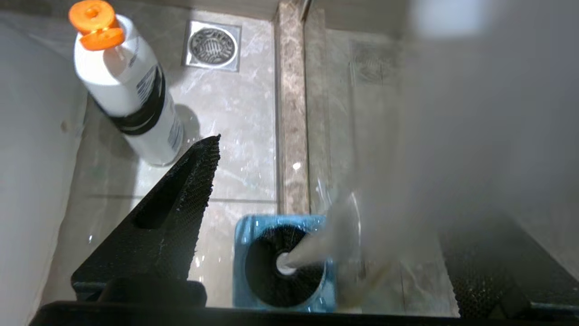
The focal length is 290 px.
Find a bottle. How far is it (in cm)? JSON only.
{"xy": [119, 71], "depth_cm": 24.9}
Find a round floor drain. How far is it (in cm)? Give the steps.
Location: (211, 42)
Opposite edges: (190, 46), (235, 46)
Size in pixels = 235 − 190 = 45 px
Physical size ≈ 8.1 cm
Depth = focal length × physical size ÷ size in pixels = 290 × 8.1 ÷ 45 = 52.2 cm
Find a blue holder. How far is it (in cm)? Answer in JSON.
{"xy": [254, 224], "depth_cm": 29.6}
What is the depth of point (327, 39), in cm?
58.2
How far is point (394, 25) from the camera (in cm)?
58.0
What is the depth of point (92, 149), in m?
0.439
